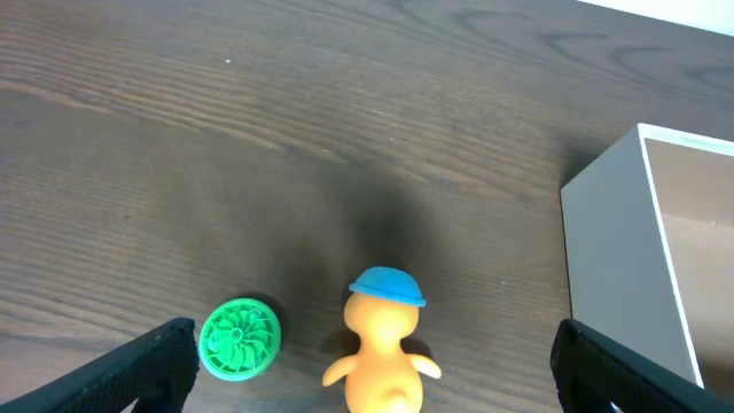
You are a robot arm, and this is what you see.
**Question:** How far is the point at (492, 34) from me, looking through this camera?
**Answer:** About 45.3 cm.

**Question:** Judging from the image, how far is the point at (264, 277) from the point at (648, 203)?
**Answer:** About 27.8 cm.

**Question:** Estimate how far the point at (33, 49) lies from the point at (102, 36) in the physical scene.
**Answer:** About 6.0 cm.

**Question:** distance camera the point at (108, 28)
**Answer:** About 38.5 cm.

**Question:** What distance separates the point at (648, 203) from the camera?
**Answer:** About 24.9 cm.

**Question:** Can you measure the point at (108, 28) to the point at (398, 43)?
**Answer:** About 30.9 cm.

